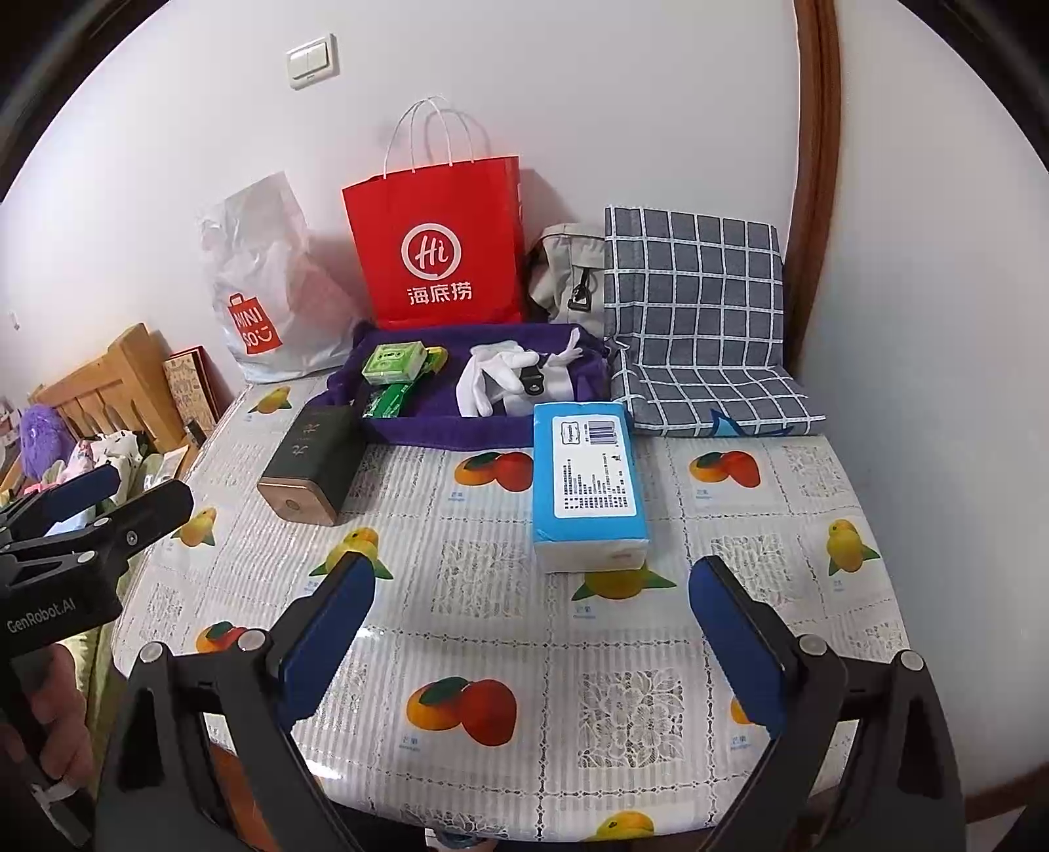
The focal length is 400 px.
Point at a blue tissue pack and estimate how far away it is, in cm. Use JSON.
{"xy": [588, 510], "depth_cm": 31.2}
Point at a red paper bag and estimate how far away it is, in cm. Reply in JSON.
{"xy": [438, 238], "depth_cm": 48.4}
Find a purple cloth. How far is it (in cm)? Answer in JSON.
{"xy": [427, 421], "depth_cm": 43.0}
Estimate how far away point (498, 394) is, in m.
0.459
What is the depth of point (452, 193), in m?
0.442
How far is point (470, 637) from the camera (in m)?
0.295
